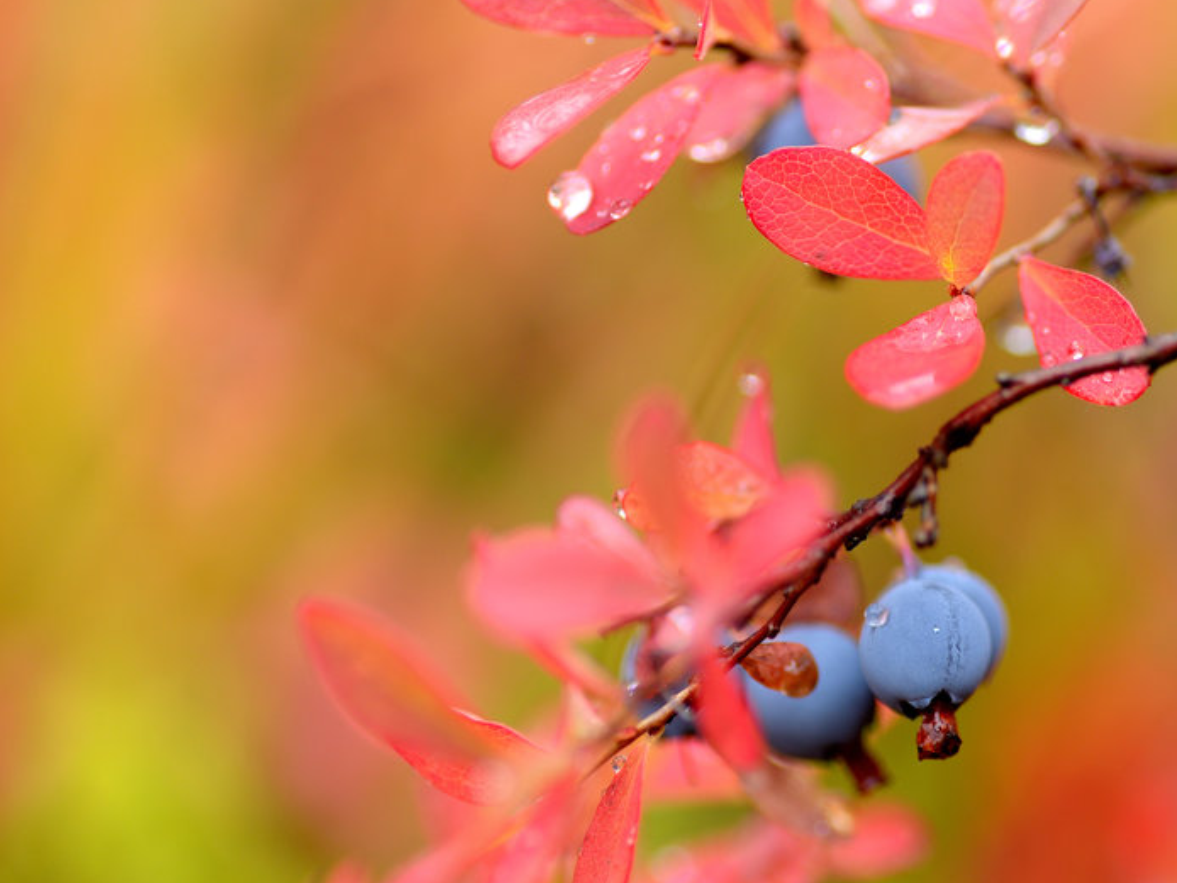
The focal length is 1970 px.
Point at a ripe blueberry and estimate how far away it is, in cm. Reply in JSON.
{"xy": [821, 704], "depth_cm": 9.9}
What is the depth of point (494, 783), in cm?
8.7
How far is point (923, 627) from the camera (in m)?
0.093
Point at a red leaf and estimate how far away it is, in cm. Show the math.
Pixel: (409, 704)
Edges: (299, 609), (511, 790)
Span in pixels = √((511 − 299)² + (790 − 609)²) = 279 px
True span ≈ 1.2 cm
Distance from the camera = focal length × true span / span in pixels = 1970 × 1.2 / 279 = 8.5 cm
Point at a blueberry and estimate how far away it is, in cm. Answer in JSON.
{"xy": [804, 138], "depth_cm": 11.6}
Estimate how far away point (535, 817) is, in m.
0.084
